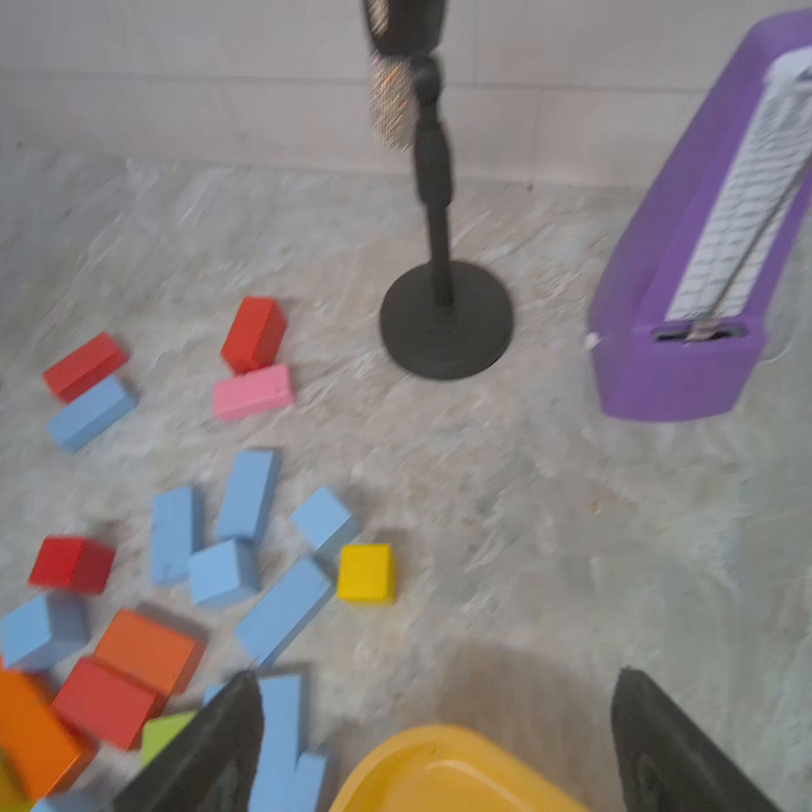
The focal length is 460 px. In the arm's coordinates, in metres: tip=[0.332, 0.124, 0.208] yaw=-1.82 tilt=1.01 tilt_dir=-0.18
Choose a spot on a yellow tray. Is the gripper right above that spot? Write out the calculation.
Yellow tray: pixel (437, 768)
Going straight down, the gripper lands at: (476, 710)
Error right in the image ≈ -0.021 m
Error up in the image ≈ -0.025 m
Image right, in the arm's axes = (cos(yaw), sin(yaw)) = (cos(-1.82), sin(-1.82)) = (-0.247, -0.969)
Image up, in the arm's axes = (-sin(yaw), cos(yaw)) = (0.969, -0.247)
Move = error right · image right + error up · image up = -0.021 · (-0.247, -0.969) + (-0.025) · (0.969, -0.247) = (-0.019, 0.027) m
Target = tip + move = (0.332, 0.124) + (-0.019, 0.027) = (0.313, 0.151) m
Length of the move = √((-0.019)² + 0.027²) = 0.033 m
Lined up (within 0.02 m)? 0.033 ≥ 0.02, so no
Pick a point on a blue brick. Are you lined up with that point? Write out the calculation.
Blue brick: pixel (44, 630)
Going straight down, the gripper lands at: (476, 710)
Error right in the image ≈ -0.267 m
Error up in the image ≈ 0.038 m
Image right, in the arm's axes = (cos(yaw), sin(yaw)) = (cos(-1.82), sin(-1.82)) = (-0.247, -0.969)
Image up, in the arm's axes = (-sin(yaw), cos(yaw)) = (0.969, -0.247)
Move = error right · image right + error up · image up = -0.267 · (-0.247, -0.969) + 0.038 · (0.969, -0.247) = (0.103, 0.249) m
Target = tip + move = (0.332, 0.124) + (0.103, 0.249) = (0.435, 0.373) m
Length of the move = √(0.103² + 0.249²) = 0.269 m
Lined up (within 0.02 m)? 0.269 ≥ 0.02, so no
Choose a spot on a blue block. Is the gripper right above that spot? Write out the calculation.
Blue block: pixel (103, 404)
Going straight down, the gripper lands at: (476, 710)
Error right in the image ≈ -0.304 m
Error up in the image ≈ 0.205 m
Image right, in the arm's axes = (cos(yaw), sin(yaw)) = (cos(-1.82), sin(-1.82)) = (-0.247, -0.969)
Image up, in the arm's axes = (-sin(yaw), cos(yaw)) = (0.969, -0.247)
Move = error right · image right + error up · image up = -0.304 · (-0.247, -0.969) + 0.205 · (0.969, -0.247) = (0.274, 0.244) m
Target = tip + move = (0.332, 0.124) + (0.274, 0.244) = (0.606, 0.368) m
Length of the move = √(0.274² + 0.244²) = 0.367 m
Lined up (within 0.02 m)? 0.367 ≥ 0.02, so no
